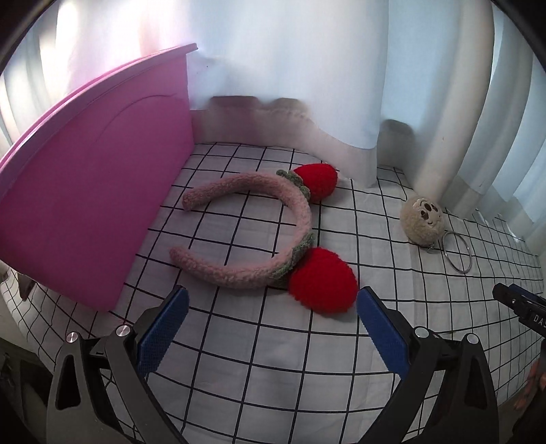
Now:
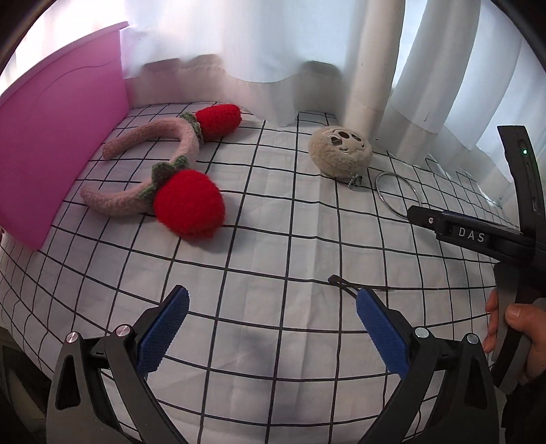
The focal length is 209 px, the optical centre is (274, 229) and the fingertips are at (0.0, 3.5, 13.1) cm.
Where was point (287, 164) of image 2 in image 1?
[383, 232]
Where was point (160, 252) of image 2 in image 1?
[294, 325]
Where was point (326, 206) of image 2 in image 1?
[416, 272]
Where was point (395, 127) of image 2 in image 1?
[456, 190]
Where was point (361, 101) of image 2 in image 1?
[438, 172]
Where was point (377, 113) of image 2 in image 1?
[448, 183]
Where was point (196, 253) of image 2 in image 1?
[330, 324]
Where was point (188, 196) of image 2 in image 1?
[334, 280]
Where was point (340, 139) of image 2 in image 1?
[427, 213]
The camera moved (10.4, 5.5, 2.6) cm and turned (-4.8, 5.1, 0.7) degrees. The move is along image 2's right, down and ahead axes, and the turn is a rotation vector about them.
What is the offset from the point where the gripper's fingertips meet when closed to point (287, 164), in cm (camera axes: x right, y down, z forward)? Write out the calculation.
Same point in image 1: (383, 232)
Lens distortion: too large to triangulate
Depth ≈ 23.0 cm
Right of the camera ≈ 1.6 cm
Down from the camera ≈ -7.3 cm
Offset = (right, down, depth) − fingertips = (1.6, -7.3, 23.0) − (0.0, 3.5, 13.1) = (1.6, -10.8, 9.9) cm
Would closing now pinch that exact spot? no
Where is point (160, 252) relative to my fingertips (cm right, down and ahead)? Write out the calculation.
Same point in image 1: (294, 325)
Lens distortion: too large to triangulate
Depth ≈ 16.3 cm
Right of the camera ≈ -9.9 cm
Down from the camera ≈ 2.1 cm
Offset = (right, down, depth) − fingertips = (-9.9, 2.1, 16.3) − (0.0, 3.5, 13.1) = (-9.9, -1.4, 3.2) cm
Would closing now pinch that exact spot? no
